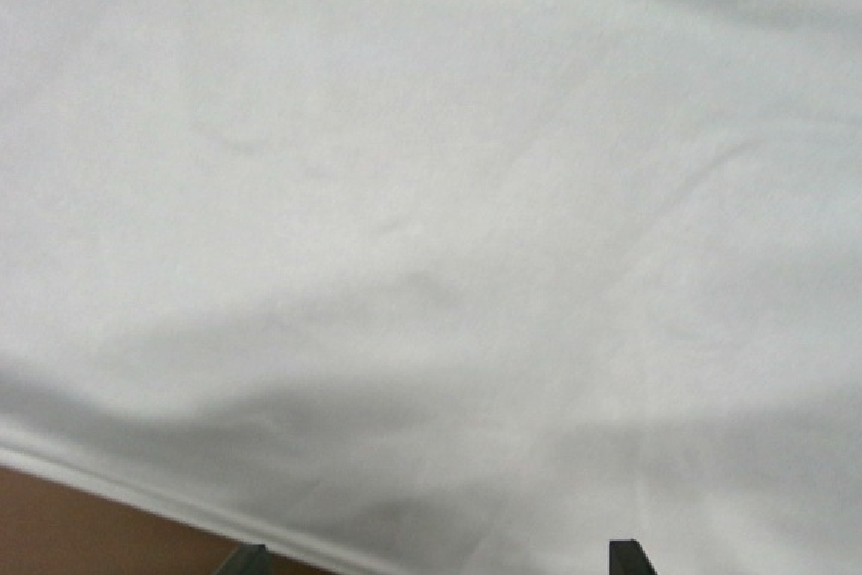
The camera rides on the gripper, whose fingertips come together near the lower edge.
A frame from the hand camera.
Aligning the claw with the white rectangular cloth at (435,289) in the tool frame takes 0.010 m left and 0.070 m up.
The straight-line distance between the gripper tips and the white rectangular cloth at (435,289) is 0.155 m.
